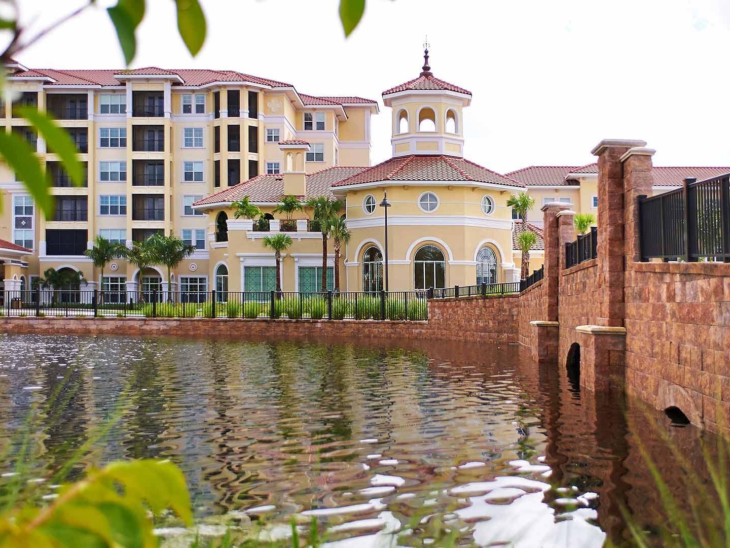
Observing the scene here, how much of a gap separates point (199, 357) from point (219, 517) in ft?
51.3

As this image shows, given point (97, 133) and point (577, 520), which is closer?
point (577, 520)

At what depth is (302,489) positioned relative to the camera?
685 cm

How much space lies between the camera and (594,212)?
62.1 m

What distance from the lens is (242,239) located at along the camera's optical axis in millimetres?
48281

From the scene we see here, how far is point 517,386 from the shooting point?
14028 millimetres

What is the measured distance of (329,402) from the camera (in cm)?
1227

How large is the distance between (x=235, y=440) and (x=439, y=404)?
3.84 m

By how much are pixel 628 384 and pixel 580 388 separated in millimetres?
1352

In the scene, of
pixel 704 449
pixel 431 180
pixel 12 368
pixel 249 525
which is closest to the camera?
pixel 704 449

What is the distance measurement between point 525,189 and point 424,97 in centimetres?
795

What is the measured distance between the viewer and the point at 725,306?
8104mm

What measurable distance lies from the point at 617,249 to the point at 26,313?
33.1 metres

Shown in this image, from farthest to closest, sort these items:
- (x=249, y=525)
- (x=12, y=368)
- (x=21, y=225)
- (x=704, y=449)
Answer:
(x=21, y=225)
(x=12, y=368)
(x=249, y=525)
(x=704, y=449)

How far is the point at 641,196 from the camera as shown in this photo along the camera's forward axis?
11.5 meters

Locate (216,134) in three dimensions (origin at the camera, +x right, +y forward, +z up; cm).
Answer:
(-1176, 6284, 1111)

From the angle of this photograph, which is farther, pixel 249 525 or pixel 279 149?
pixel 279 149

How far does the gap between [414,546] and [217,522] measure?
1.54 m

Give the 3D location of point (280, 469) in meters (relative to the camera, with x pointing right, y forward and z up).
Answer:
(-0.82, 7.65, -1.90)

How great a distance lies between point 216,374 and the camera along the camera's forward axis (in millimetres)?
16770

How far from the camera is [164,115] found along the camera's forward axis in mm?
62525

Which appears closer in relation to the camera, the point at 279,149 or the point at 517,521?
the point at 517,521

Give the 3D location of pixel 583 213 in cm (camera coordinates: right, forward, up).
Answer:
(1646, 5798, 452)
